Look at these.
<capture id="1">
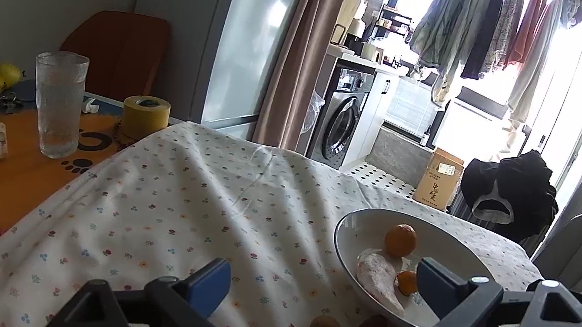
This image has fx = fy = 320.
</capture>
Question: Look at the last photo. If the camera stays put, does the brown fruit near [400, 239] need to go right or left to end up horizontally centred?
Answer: left

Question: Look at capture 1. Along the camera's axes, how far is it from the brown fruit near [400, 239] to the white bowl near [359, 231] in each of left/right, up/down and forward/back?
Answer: 4.8 cm left; 1.0 cm up; 0.3 cm forward

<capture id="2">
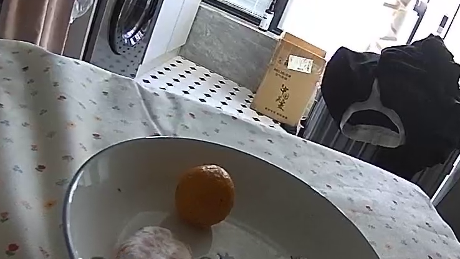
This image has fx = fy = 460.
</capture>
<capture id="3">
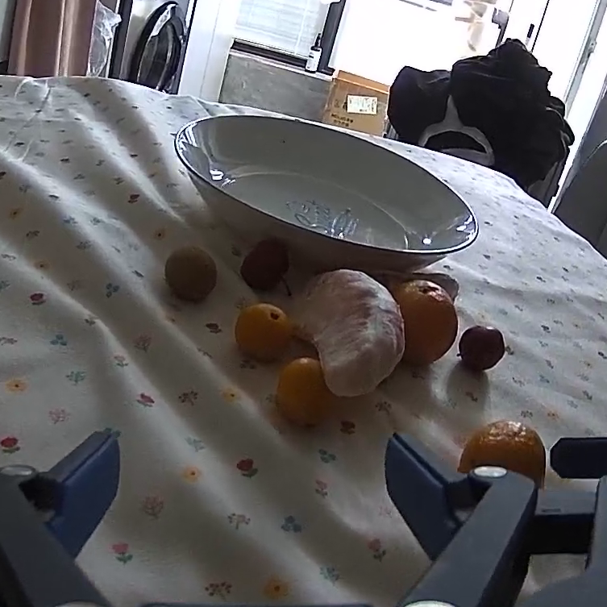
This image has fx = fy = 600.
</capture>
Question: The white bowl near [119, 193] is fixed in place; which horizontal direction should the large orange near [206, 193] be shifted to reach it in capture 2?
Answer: left

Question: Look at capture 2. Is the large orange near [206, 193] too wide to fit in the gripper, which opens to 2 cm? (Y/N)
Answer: Y

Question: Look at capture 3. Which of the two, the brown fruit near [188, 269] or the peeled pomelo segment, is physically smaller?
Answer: the brown fruit

